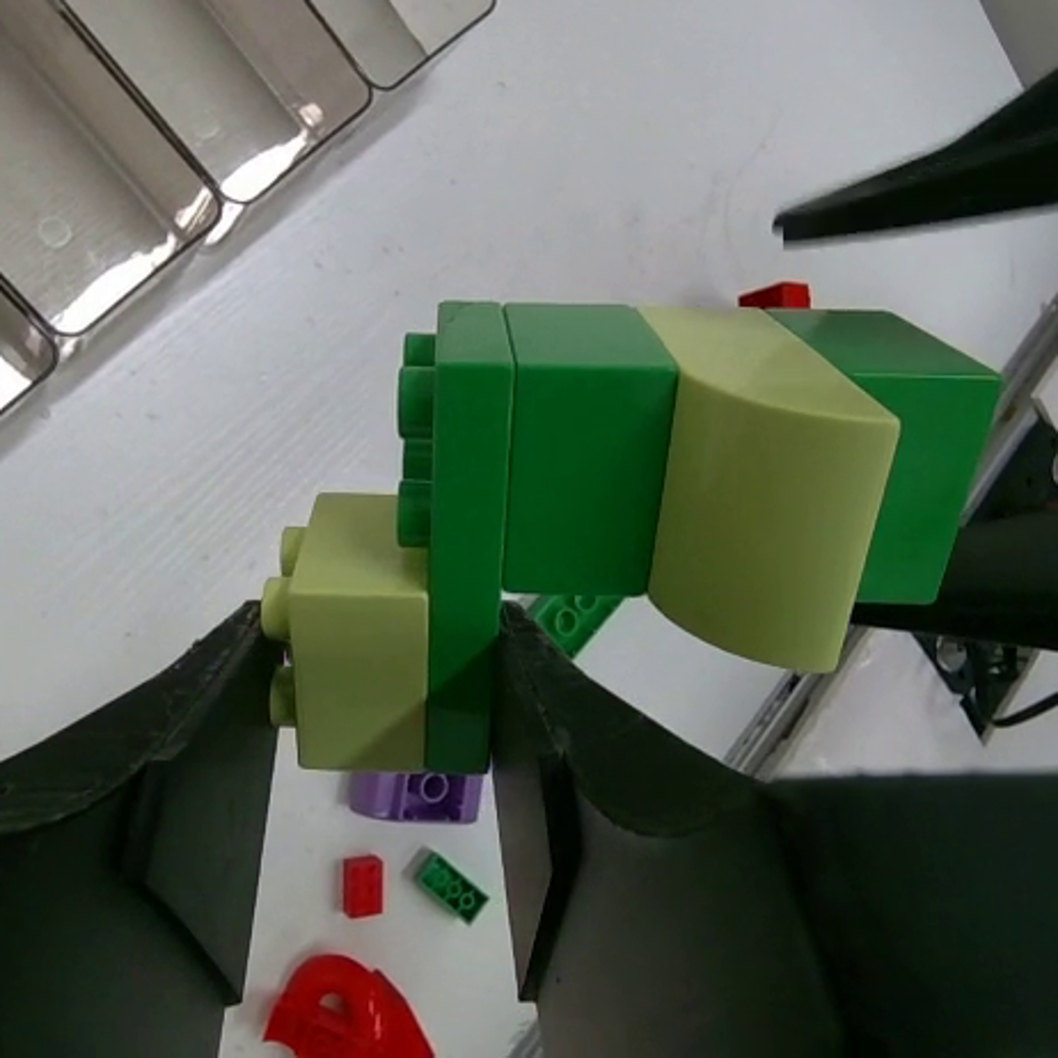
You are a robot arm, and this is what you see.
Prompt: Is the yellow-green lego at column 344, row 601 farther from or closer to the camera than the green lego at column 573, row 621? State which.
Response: Closer.

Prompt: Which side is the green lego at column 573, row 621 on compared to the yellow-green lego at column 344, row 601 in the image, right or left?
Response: Right.

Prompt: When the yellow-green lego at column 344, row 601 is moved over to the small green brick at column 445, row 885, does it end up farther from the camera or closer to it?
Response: Farther.

